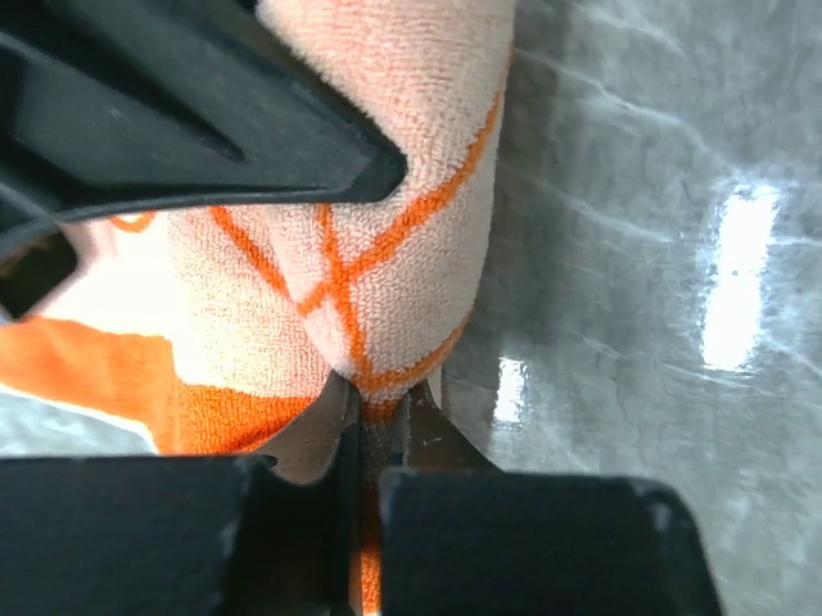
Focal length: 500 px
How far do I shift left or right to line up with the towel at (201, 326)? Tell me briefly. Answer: It's 6.0 cm left.
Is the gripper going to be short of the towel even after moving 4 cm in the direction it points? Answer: nope
